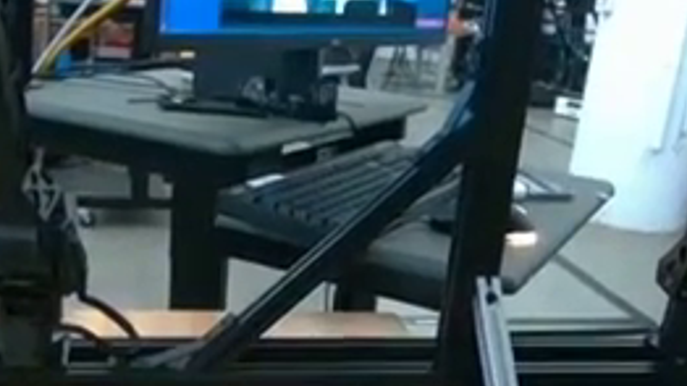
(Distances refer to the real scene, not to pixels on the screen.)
Compute the norm of the vector from the spot at (98,190) to the spot at (656,127). Approx. 251 cm
which of the spot at (190,334) and the spot at (656,195) does the camera see from farther away The spot at (656,195)
How far into the scene is the spot at (308,169), counting from the camera? Approx. 106 cm
